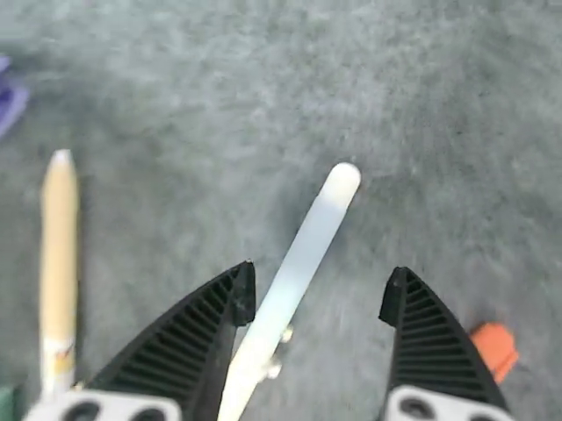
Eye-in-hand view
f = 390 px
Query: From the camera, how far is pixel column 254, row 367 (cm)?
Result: About 14.7 centimetres from the camera.
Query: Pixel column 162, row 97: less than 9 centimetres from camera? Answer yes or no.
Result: No.
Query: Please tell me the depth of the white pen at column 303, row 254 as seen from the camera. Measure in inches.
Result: Roughly 5.9 inches.
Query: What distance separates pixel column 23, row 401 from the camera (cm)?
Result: Close to 15.6 centimetres.
